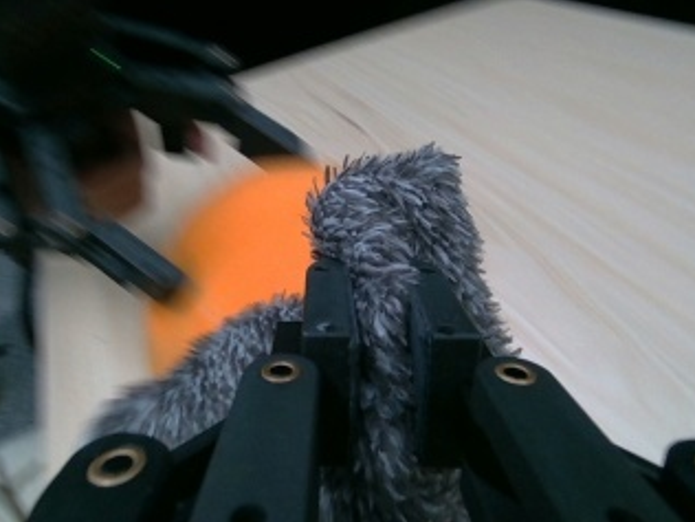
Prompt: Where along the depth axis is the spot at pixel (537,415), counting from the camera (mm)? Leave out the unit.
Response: 64

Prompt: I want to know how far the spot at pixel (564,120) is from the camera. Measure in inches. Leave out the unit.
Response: 15

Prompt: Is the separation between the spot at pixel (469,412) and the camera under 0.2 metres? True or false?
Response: True

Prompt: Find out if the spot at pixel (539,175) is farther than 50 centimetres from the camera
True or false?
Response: False

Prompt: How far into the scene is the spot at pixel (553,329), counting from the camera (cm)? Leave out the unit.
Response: 23

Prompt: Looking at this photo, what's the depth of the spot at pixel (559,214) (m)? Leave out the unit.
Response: 0.29

